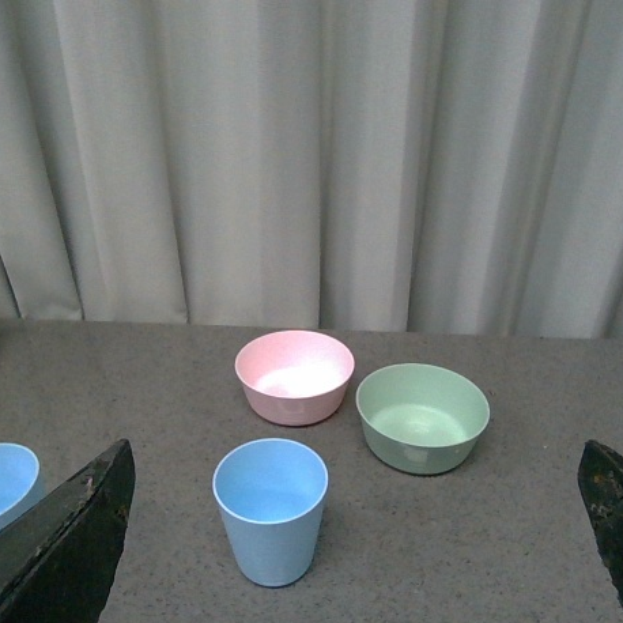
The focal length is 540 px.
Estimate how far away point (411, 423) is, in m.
0.537
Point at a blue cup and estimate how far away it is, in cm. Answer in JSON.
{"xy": [271, 482], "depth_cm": 41.2}
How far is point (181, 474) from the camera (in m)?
0.480
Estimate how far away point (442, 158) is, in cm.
62.0
